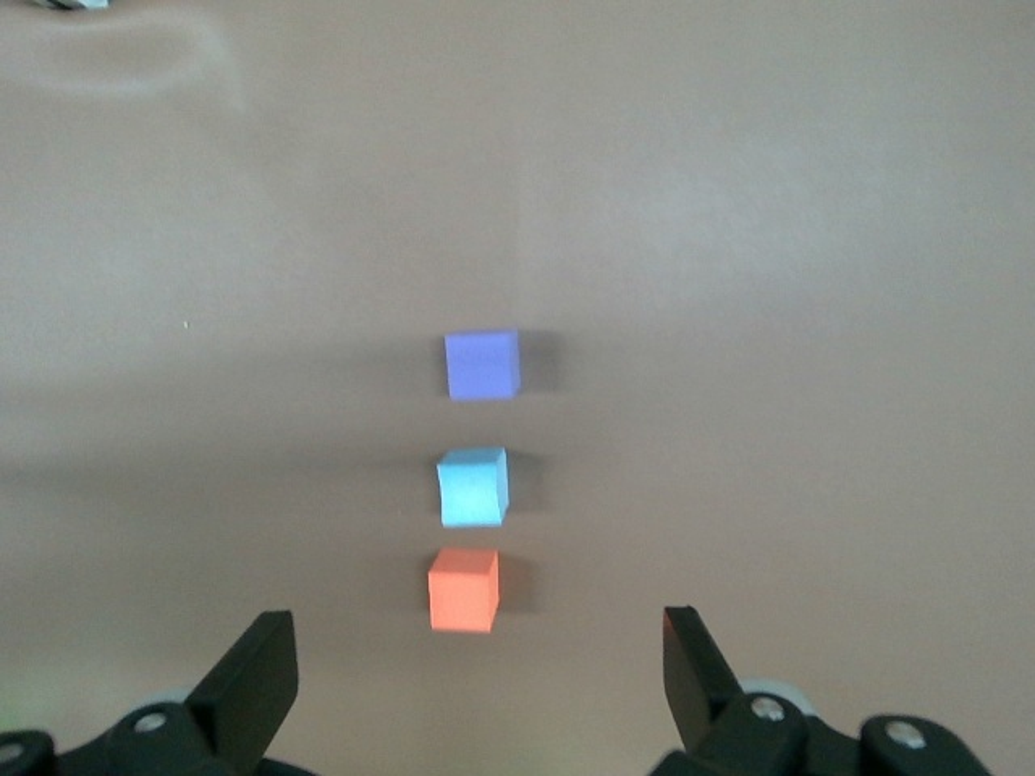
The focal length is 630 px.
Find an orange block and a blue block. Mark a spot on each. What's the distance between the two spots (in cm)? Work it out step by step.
Orange block: at (464, 574), depth ≈ 63.2 cm
Blue block: at (473, 476), depth ≈ 60.6 cm
Gap across the image ≈ 10.4 cm
Depth gap = 63.2 − 60.6 = 2.6 cm
Distance = √(gap across the image² + depth gap²) = √(10.4² + 2.6²) = 10.7 cm
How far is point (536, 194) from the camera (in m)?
0.60
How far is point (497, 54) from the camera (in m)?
0.58
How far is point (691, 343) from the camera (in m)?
0.61
